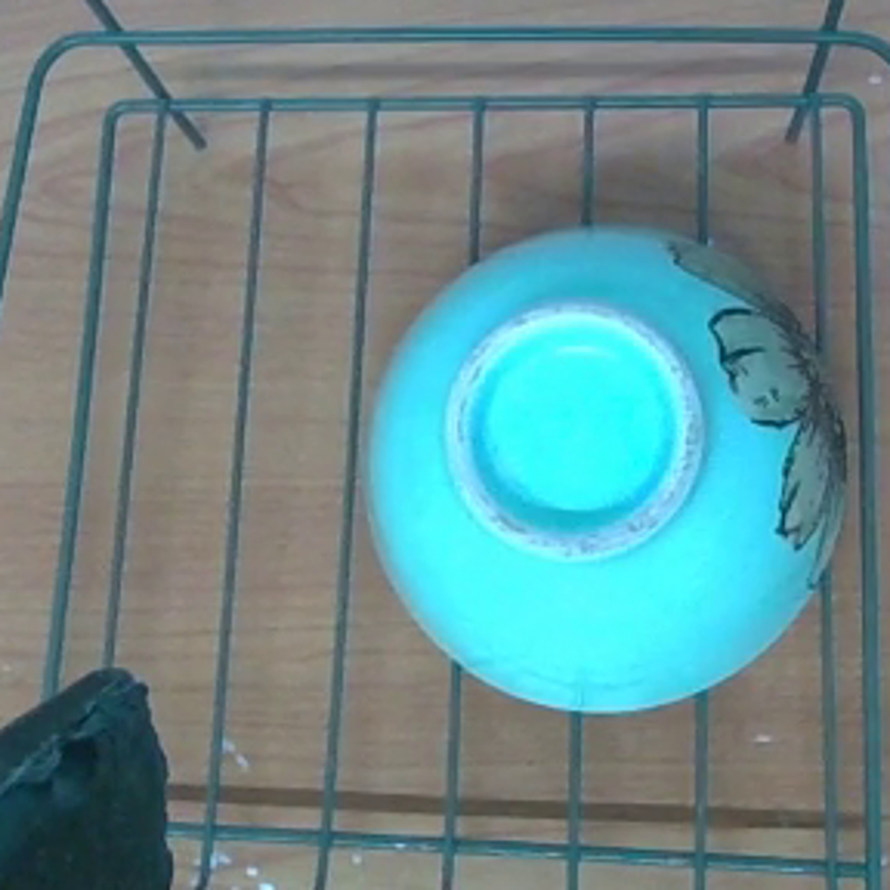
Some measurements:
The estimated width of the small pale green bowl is 4.3 inches.
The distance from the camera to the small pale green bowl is 9.9 inches.
